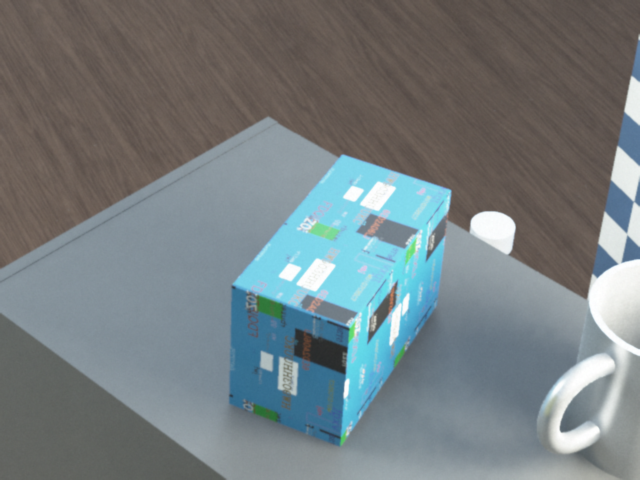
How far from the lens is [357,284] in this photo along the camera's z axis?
0.767 m

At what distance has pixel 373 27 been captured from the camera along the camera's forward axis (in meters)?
2.934

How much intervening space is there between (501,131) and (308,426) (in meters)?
1.953

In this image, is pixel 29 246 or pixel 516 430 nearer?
pixel 516 430

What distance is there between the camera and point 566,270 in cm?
243.9

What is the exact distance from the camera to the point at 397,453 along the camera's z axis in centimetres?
79.1

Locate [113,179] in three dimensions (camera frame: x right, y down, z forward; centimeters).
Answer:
(-31.5, -9.2, 255.5)

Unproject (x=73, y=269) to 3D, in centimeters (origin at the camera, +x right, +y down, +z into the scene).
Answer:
(-13.0, 1.6, 88.4)

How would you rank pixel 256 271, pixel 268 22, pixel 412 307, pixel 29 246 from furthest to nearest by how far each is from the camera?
pixel 268 22 → pixel 29 246 → pixel 412 307 → pixel 256 271

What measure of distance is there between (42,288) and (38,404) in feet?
0.198

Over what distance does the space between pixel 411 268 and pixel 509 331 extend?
8.4 cm

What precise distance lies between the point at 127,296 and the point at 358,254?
0.147 m

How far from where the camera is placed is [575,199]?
8.443 ft

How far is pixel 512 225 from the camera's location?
45.25 inches

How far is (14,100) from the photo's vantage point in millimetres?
2706

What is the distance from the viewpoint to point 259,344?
2.549 feet

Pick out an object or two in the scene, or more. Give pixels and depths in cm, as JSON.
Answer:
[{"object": "box", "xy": [336, 298], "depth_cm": 75.9}]
